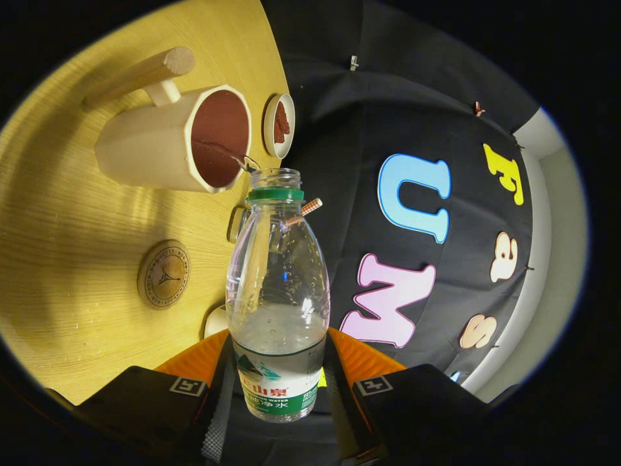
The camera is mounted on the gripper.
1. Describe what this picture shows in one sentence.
A gripper with black and orange fingers holds a clear plastic water bottle with its mouth at the rim of a mug, above a wooden table, with colorful letters on a black cloth behind.
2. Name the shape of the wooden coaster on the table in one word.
Round
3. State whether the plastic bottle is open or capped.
Open, with no cap
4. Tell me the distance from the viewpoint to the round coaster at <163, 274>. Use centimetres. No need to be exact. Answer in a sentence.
Relative to the camera, the round coaster at <163, 274> sits at a depth of 20 cm.
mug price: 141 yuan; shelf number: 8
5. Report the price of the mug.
141 yuan
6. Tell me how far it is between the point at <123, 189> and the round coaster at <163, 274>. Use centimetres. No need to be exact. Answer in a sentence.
The direct distance between the point at <123, 189> and the round coaster at <163, 274> works out to 12 cm.
